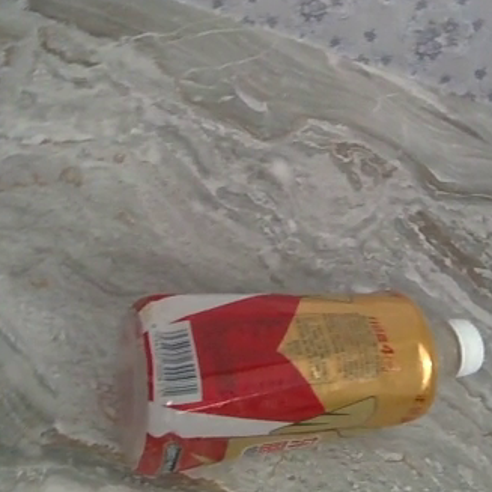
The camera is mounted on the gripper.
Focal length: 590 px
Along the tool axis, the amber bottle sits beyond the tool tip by 0.111m.
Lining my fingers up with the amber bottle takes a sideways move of 0.004m right.
